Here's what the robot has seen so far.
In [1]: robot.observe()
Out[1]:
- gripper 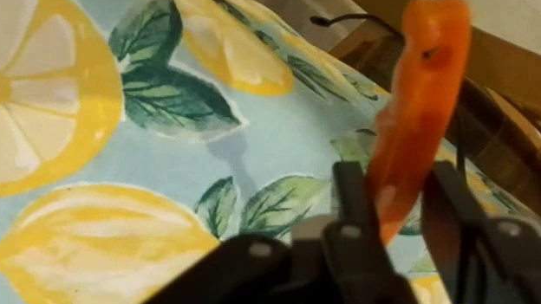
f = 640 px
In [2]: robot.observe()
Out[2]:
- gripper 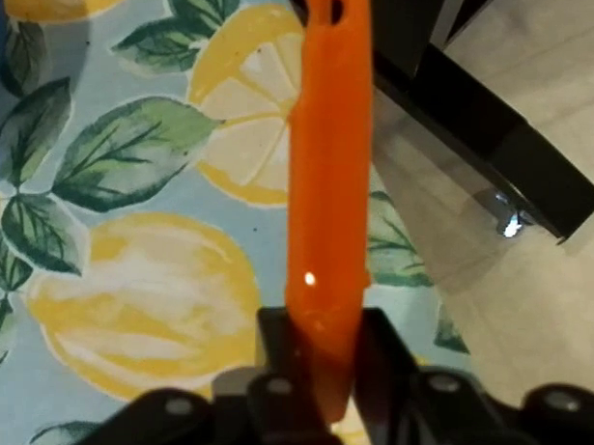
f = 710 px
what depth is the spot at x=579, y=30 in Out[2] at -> about 111.7 cm
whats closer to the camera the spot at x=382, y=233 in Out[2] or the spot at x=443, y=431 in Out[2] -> the spot at x=443, y=431 in Out[2]
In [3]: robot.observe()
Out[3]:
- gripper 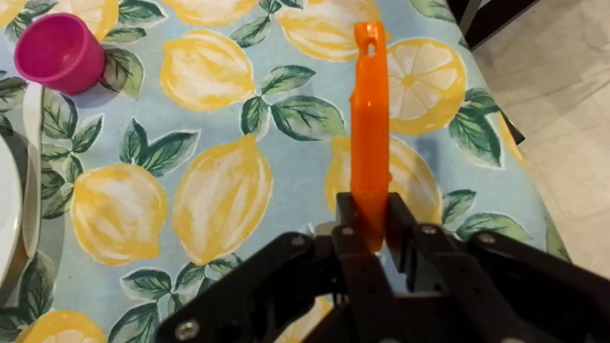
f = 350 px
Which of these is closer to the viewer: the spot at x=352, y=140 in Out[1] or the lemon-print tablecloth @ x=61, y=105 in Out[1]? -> the lemon-print tablecloth @ x=61, y=105 in Out[1]
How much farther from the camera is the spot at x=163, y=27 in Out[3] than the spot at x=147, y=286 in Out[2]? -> 5.0 cm
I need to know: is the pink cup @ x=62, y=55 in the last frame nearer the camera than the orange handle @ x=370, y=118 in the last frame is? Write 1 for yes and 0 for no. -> 0
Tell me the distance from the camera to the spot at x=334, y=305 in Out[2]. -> about 15.5 cm
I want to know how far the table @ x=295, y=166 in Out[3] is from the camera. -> about 25.0 cm
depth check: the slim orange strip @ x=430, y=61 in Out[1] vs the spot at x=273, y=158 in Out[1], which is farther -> the spot at x=273, y=158 in Out[1]
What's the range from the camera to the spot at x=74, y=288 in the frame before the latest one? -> about 24.5 cm
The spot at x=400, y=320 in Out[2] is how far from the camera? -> about 24.3 cm
